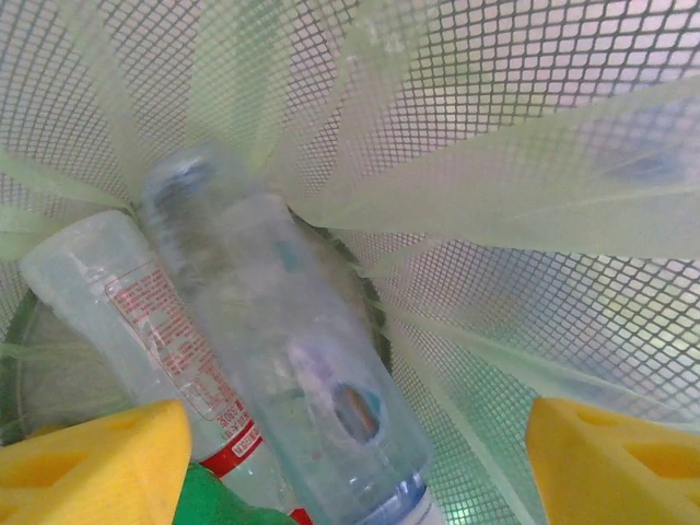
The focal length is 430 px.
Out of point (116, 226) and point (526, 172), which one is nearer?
point (526, 172)

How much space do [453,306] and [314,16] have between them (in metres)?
0.12

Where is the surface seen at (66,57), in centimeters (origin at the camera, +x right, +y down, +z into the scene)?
(-7.3, -5.2, 10.9)

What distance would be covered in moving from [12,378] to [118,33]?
0.20 meters

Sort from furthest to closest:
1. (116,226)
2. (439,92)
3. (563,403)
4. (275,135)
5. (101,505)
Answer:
1. (116,226)
2. (275,135)
3. (439,92)
4. (563,403)
5. (101,505)

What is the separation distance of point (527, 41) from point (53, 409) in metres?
0.28

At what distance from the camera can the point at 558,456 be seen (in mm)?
81

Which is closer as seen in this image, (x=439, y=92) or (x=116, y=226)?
(x=439, y=92)

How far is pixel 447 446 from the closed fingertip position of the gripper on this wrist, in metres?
0.13

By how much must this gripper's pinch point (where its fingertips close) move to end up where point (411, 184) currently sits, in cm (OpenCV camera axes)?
(1.9, -6.1, 5.1)

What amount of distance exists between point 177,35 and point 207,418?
169 millimetres

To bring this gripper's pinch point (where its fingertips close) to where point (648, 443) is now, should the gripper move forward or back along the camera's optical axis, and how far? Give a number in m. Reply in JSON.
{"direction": "back", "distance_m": 0.024}

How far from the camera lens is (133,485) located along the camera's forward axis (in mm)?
73

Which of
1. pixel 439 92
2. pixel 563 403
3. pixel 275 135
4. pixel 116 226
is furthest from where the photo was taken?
pixel 116 226

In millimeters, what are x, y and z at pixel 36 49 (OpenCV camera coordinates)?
(-76, -52, 104)

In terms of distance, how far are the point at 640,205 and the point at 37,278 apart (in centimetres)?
22.9

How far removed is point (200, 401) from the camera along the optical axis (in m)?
0.21

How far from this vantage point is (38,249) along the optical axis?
189 mm

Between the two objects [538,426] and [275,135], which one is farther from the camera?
[275,135]

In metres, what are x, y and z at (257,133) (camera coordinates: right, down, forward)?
(-0.037, -0.050, 0.169)

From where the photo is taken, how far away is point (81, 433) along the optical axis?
0.248 ft

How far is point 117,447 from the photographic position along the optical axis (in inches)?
2.77

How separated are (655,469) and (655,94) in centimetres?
6.4

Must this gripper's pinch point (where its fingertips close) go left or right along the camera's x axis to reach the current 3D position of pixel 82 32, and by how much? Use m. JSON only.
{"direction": "left", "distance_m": 0.066}

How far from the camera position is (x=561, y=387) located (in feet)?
0.44

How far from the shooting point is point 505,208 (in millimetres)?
116

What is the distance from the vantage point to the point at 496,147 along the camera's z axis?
0.354 ft
